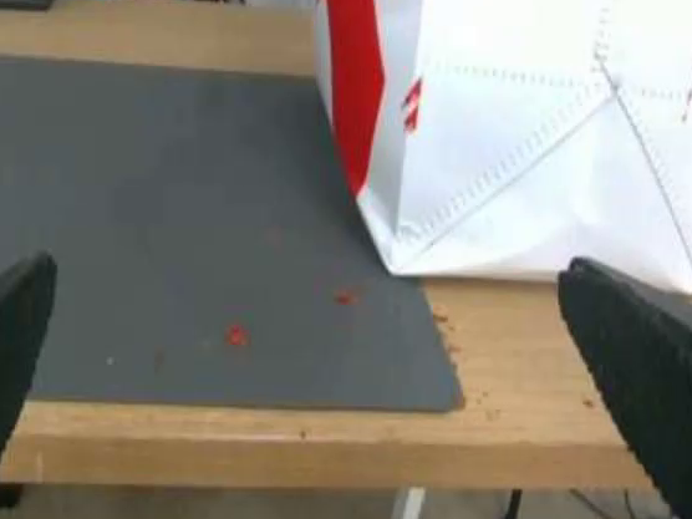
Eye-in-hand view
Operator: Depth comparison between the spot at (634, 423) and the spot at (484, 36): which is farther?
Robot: The spot at (484, 36)
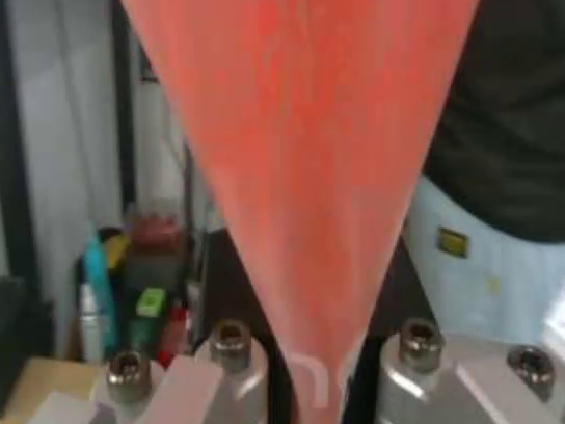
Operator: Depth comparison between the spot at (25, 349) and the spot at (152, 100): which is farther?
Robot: The spot at (152, 100)
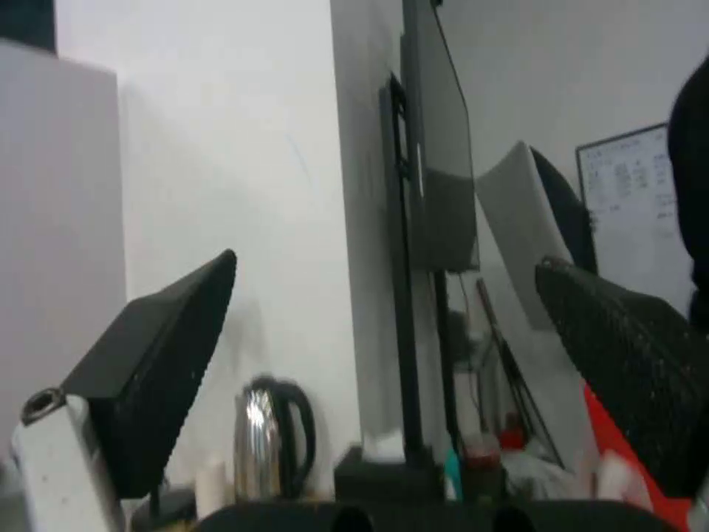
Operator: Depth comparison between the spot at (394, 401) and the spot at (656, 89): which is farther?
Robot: The spot at (656, 89)
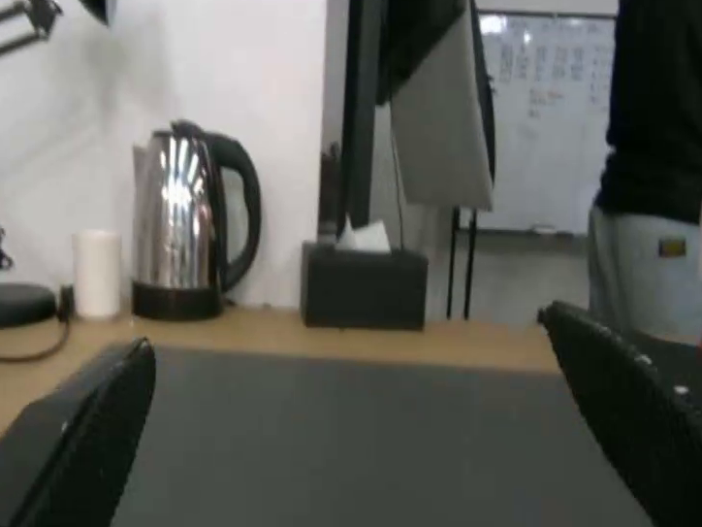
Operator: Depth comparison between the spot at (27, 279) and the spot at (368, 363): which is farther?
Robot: The spot at (27, 279)
